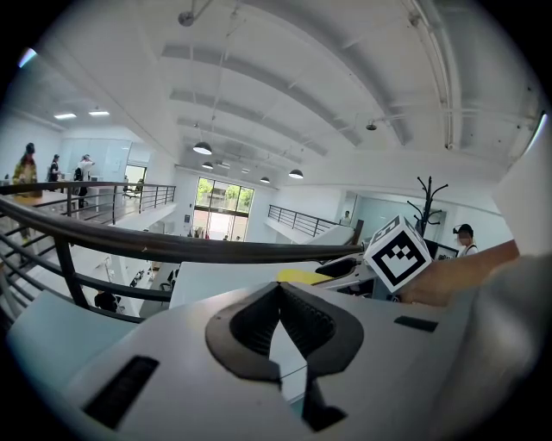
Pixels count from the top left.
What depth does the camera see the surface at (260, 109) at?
In camera coordinates, the surface at (260, 109) has a depth of 3.05 m.
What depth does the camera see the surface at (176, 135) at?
In camera coordinates, the surface at (176, 135) has a depth of 3.70 m.
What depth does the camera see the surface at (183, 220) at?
In camera coordinates, the surface at (183, 220) has a depth of 6.12 m.
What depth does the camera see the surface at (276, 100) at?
In camera coordinates, the surface at (276, 100) has a depth of 2.56 m.
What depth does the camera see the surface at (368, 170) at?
In camera coordinates, the surface at (368, 170) has a depth of 3.52 m.
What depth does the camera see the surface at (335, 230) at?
In camera coordinates, the surface at (335, 230) has a depth of 3.11 m.
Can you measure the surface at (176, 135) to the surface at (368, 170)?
Measured in 3D, the distance from the surface at (176, 135) to the surface at (368, 170) is 6.94 m.
